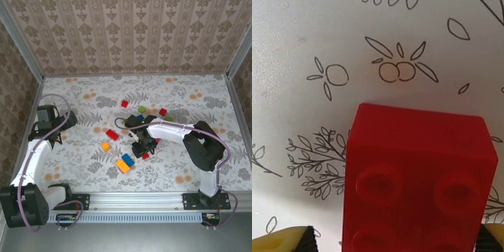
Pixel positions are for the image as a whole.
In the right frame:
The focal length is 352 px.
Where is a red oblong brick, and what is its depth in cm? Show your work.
Location: (417, 226)
Endpoints: (344, 212), (481, 220)
Size in the image = √((481 − 344)² + (220 − 212)²) = 137 px
Physical size ≈ 3.1 cm
Distance = focal length × physical size ÷ size in the image = 352 × 3.1 ÷ 137 = 8.0 cm
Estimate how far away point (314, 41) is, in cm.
8.3
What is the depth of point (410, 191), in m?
0.075
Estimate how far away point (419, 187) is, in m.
0.075
